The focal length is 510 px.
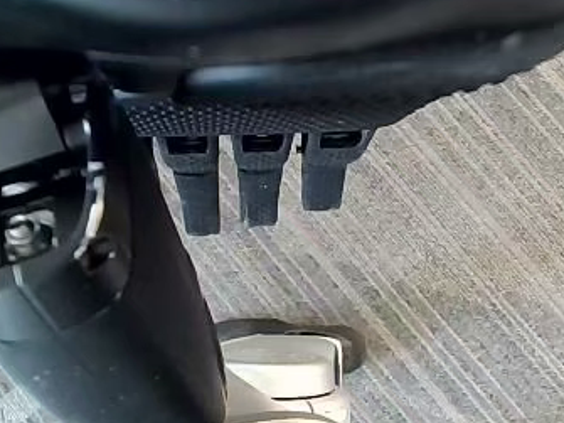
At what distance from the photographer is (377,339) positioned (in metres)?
0.573

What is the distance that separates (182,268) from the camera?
0.096 meters

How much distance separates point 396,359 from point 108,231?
21.64 inches

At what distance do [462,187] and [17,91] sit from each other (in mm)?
576

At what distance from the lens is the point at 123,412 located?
0.094m

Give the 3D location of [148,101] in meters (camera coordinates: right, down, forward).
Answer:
(-0.019, -0.015, 0.072)

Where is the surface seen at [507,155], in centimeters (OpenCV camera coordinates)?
(23.6, -5.6, 59.7)

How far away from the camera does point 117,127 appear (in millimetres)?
71

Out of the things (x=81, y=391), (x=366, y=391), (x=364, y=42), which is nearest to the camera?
(x=364, y=42)

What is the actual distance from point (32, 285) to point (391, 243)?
1.781 ft

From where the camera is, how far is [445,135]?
1.961ft

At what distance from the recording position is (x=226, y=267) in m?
0.580

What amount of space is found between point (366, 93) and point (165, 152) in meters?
0.058

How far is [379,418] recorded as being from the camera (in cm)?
56.5

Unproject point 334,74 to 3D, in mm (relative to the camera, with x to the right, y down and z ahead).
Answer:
(6, -16, 66)

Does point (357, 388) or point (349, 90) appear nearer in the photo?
point (349, 90)

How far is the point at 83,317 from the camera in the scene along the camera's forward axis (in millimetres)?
70

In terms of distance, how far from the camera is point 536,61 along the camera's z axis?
0.068 m

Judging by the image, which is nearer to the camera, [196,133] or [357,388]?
[196,133]

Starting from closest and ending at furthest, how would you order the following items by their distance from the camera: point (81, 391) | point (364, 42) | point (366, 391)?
point (364, 42) → point (81, 391) → point (366, 391)

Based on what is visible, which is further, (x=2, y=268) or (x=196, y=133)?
(x=196, y=133)

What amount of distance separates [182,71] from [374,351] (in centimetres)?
54.8

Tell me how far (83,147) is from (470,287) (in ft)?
1.868
